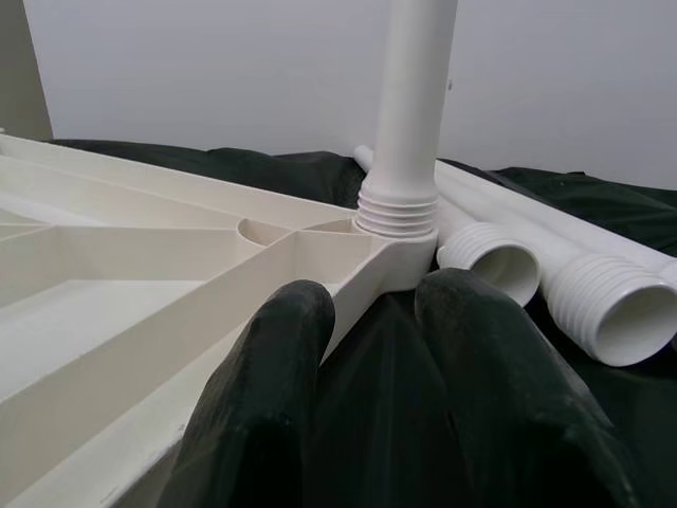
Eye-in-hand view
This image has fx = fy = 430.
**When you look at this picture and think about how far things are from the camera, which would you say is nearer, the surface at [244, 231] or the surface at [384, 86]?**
surface at [384, 86]

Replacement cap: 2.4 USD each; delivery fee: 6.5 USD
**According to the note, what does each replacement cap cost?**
2.4 USD

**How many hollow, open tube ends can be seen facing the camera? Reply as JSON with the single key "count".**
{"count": 2}

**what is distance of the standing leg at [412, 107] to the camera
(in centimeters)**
23.4

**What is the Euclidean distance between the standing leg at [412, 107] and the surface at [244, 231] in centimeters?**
12.7

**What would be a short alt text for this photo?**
Upturned white plastic table with loose legs

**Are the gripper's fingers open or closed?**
Open

